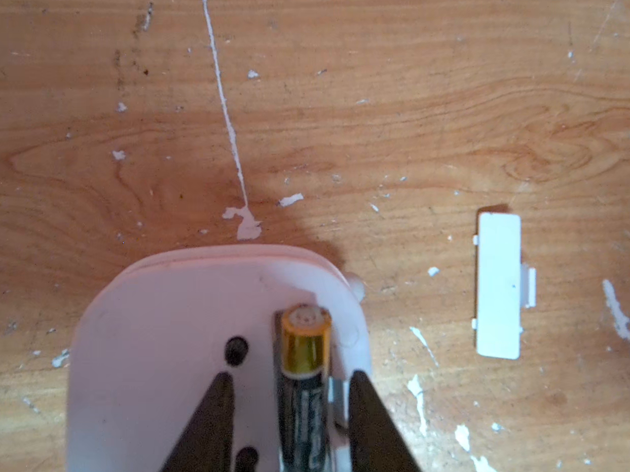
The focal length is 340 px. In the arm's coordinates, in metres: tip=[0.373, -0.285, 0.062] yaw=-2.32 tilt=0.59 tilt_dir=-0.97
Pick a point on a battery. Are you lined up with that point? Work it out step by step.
Battery: at (303, 378)
Spot straight below the gripper: (290, 390)
Offset right in the image ≈ 0.001 m
Offset up in the image ≈ 0.006 m
Image right, in the arm's axes = (cos(yaw), sin(yaw)) = (cos(-2.32), sin(-2.32)) = (-0.681, -0.732)
Image up, in the arm's axes = (-sin(yaw), cos(yaw)) = (0.732, -0.681)
Move = offset right × image right + offset up × image up = 0.001 × (-0.681, -0.732) + 0.006 × (0.732, -0.681) = (0.004, -0.005) m
New position = tip + move = (0.373, -0.285) + (0.004, -0.005) = (0.377, -0.290) m
Distance to move = √(0.004² + (-0.005)²) = 0.006 m
Lined up (within 0.02 m)? 0.006 < 0.02, so yes
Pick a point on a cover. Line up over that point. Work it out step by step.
Cover: at (498, 285)
Spot straight below the gripper: (290, 390)
Offset right in the image ≈ 0.095 m
Offset up in the image ≈ 0.020 m
Image right, in the arm's axes = (cos(yaw), sin(yaw)) = (cos(-2.32), sin(-2.32)) = (-0.681, -0.732)
Image up, in the arm's axes = (-sin(yaw), cos(yaw)) = (0.732, -0.681)
Move = offset right × image right + offset up × image up = 0.095 × (-0.681, -0.732) + 0.020 × (0.732, -0.681) = (-0.050, -0.083) m
New position = tip + move = (0.373, -0.285) + (-0.050, -0.083) = (0.323, -0.368) m
Distance to move = √((-0.050)² + (-0.083)²) = 0.097 m
Lined up before the move (within 0.02 m)? 0.097 ≥ 0.02, so no
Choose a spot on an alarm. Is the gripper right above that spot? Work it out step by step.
Alarm: at (167, 351)
Spot straight below the gripper: (290, 390)
Offset right in the image ≈ -0.035 m
Offset up in the image ≈ 0.010 m
Image right, in the arm's axes = (cos(yaw), sin(yaw)) = (cos(-2.32), sin(-2.32)) = (-0.681, -0.732)
Image up, in the arm's axes = (-sin(yaw), cos(yaw)) = (0.732, -0.681)
Move = offset right × image right + offset up × image up = -0.035 × (-0.681, -0.732) + 0.010 × (0.732, -0.681) = (0.031, 0.019) m
New position = tip + move = (0.373, -0.285) + (0.031, 0.019) = (0.404, -0.266) m
Distance to move = √(0.031² + 0.019²) = 0.036 m
Lined up (within 0.02 m)? 0.036 ≥ 0.02, so no
